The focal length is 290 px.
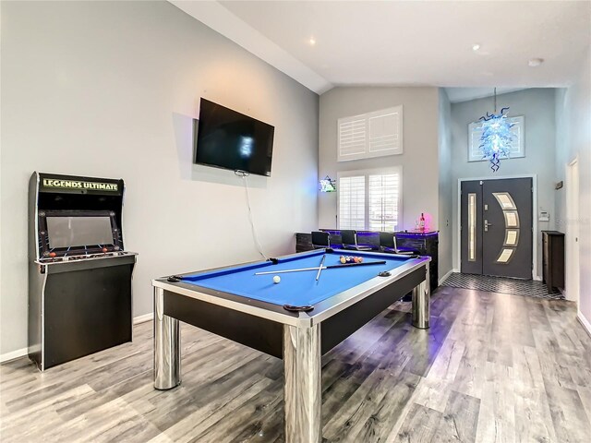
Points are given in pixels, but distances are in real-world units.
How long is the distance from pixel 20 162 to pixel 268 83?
375 centimetres

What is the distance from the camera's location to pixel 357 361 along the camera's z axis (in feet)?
8.14

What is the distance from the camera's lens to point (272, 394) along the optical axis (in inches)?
79.1

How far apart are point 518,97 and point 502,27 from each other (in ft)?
12.4

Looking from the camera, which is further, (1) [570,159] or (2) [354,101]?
(2) [354,101]

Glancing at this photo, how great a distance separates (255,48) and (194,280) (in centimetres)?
414

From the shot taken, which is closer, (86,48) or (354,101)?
(86,48)

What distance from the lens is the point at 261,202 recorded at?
503cm

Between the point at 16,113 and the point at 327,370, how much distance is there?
339 centimetres

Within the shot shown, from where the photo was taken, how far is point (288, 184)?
5613 mm

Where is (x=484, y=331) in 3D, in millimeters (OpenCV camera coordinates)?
(2000, 1169, 3119)

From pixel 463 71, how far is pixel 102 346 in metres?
5.32

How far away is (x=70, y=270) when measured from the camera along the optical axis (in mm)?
2486

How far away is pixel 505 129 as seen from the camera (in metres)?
4.52

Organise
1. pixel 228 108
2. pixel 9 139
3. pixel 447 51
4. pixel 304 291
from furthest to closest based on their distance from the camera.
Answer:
pixel 228 108 → pixel 447 51 → pixel 9 139 → pixel 304 291

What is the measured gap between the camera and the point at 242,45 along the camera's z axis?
461 centimetres

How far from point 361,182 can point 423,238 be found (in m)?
1.87

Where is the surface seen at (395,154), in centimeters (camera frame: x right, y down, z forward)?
(188, -126, 553)

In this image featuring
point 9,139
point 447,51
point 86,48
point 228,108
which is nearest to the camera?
point 9,139

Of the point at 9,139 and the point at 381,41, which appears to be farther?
the point at 381,41

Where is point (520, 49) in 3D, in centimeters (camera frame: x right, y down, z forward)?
(242, -185, 317)

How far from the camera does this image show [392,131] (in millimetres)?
5547

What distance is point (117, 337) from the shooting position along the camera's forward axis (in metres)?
2.79
